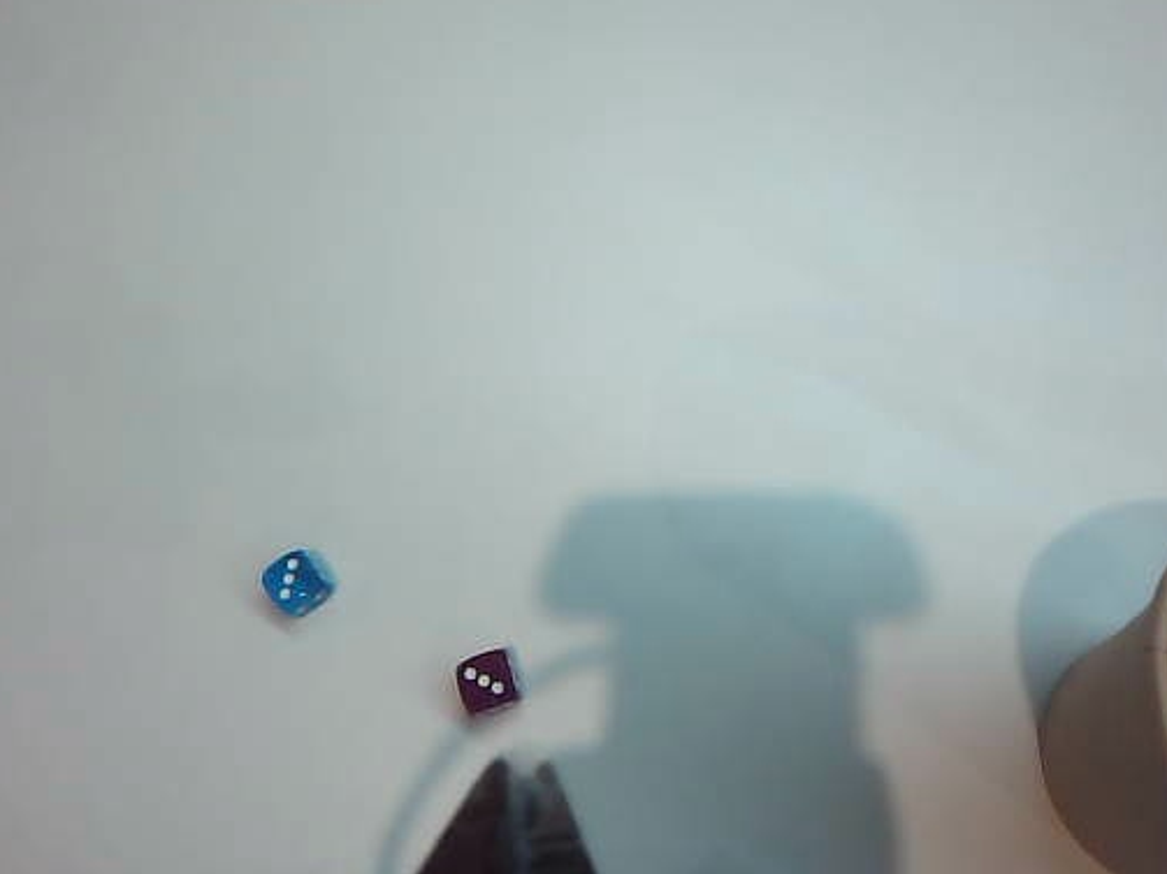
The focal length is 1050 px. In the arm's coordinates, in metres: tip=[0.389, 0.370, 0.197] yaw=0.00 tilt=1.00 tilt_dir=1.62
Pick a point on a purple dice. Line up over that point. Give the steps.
Purple dice: pixel (490, 675)
Going straight down, the gripper lands at: (637, 823)
Error right in the picture ~ -0.032 m
Error up in the picture ~ 0.029 m
Picture right, in the arm's axes = (cos(yaw), sin(yaw)) = (cos(0.00), sin(0.00)) = (1.000, 0.000)
Picture up, in the arm's axes = (-sin(yaw), cos(yaw)) = (0.000, 1.000)
Move = error right * picture right + error up * picture up = -0.032 * (1.000, 0.000) + 0.029 * (0.000, 1.000) = (-0.032, 0.029) m
New position = tip + move = (0.389, 0.370) + (-0.032, 0.029) = (0.357, 0.399) m
Length of the move = sqrt((-0.032)**2 + 0.029**2) = 0.043 m
Lined up before moving (within 0.02 m)? 0.043 >= 0.02, so no
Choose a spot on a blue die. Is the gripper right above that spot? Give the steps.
Blue die: pixel (298, 578)
Going straight down, the gripper lands at: (637, 823)
Error right in the picture ~ -0.079 m
Error up in the picture ~ 0.051 m
Picture right, in the arm's axes = (cos(yaw), sin(yaw)) = (cos(0.00), sin(0.00)) = (1.000, 0.000)
Picture up, in the arm's axes = (-sin(yaw), cos(yaw)) = (0.000, 1.000)
Move = error right * picture right + error up * picture up = -0.079 * (1.000, 0.000) + 0.051 * (0.000, 1.000) = (-0.079, 0.051) m
New position = tip + move = (0.389, 0.370) + (-0.079, 0.051) = (0.310, 0.421) m
Length of the move = sqrt((-0.079)**2 + 0.051**2) = 0.094 m
Lined up (within 0.02 m)? 0.094 >= 0.02, so no
